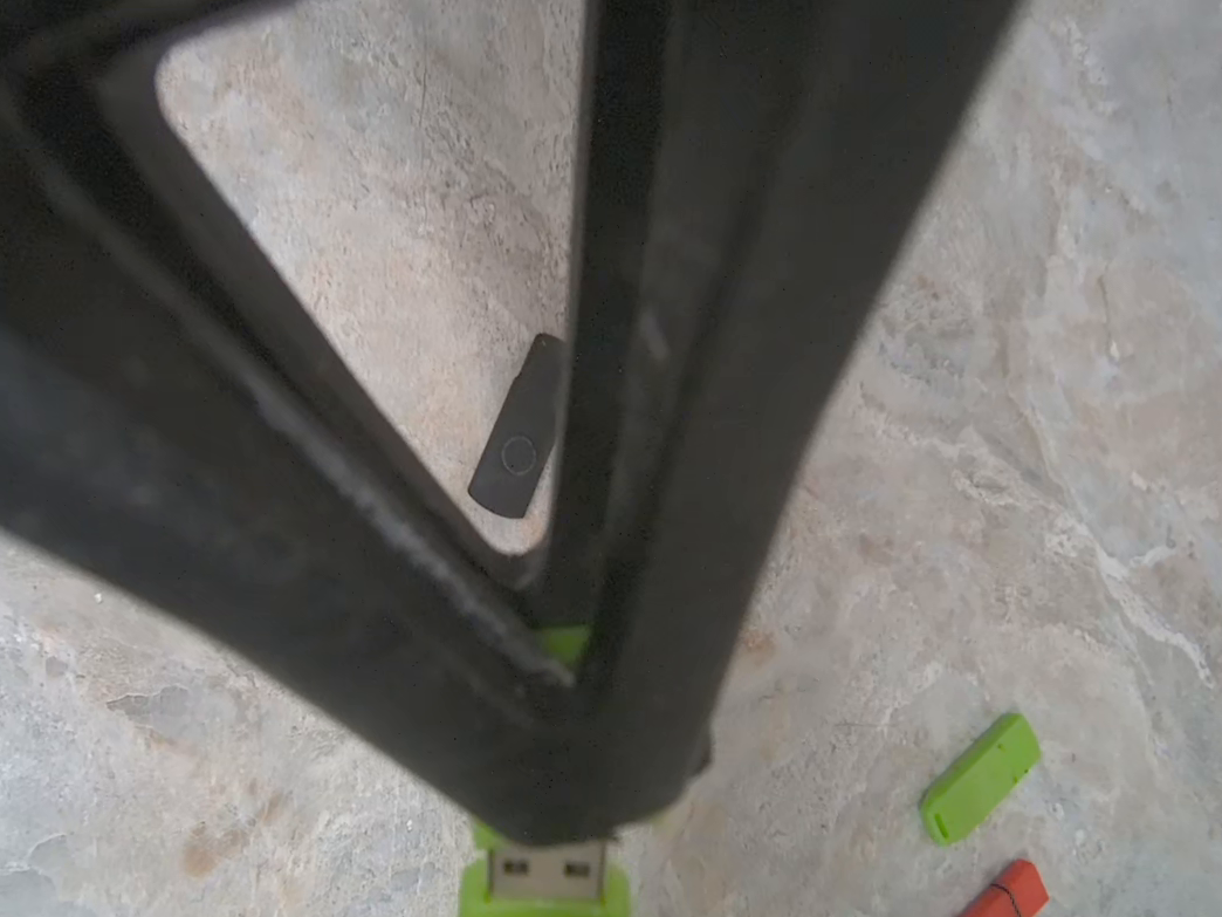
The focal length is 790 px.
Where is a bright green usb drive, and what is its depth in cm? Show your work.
Pixel: (987, 771)
Endpoints: (928, 831), (1031, 728)
Apparent size = √((1031 − 928)² + (831 − 728)²) = 146 px
Real size ≈ 5.8 cm
Distance = focal length × real size ÷ apparent size = 790 × 5.8 ÷ 146 = 31.4 cm
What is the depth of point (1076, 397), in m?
0.336
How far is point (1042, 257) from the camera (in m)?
0.332
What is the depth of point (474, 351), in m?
0.245
